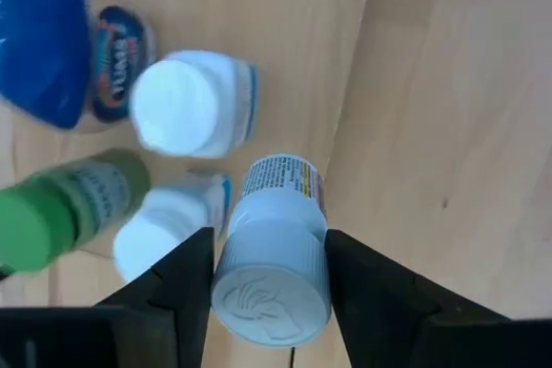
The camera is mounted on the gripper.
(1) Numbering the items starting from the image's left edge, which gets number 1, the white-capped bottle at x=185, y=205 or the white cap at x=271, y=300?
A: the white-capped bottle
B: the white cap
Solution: A
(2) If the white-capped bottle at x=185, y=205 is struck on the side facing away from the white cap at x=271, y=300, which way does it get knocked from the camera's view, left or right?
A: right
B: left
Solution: A
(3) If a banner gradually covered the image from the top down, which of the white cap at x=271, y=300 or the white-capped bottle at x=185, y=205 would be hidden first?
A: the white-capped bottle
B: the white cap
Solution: A
